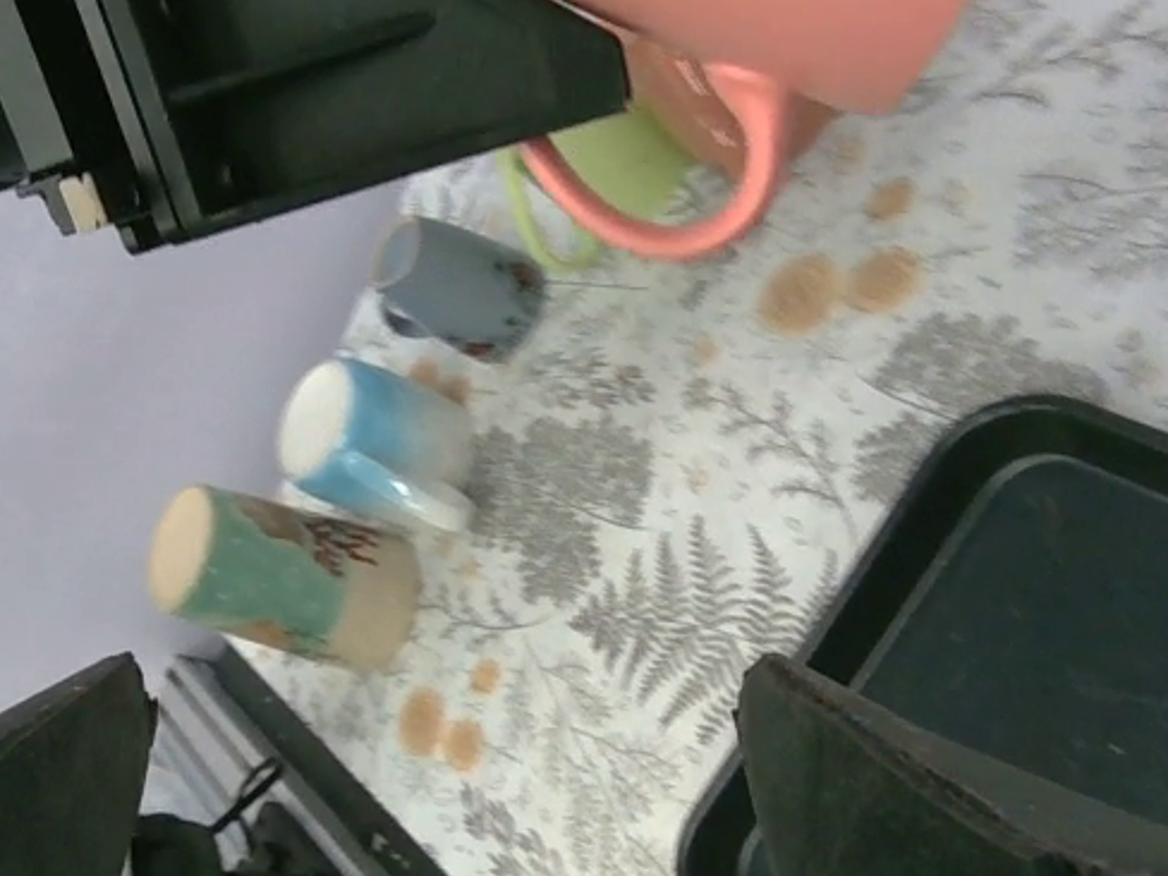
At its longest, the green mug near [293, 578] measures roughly 6.2 inches.
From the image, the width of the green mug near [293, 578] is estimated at 3.1 inches.
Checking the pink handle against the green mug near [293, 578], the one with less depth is the pink handle.
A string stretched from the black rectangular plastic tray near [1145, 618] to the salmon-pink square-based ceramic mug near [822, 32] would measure 10.5 inches.
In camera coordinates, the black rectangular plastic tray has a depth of 13.2 inches.
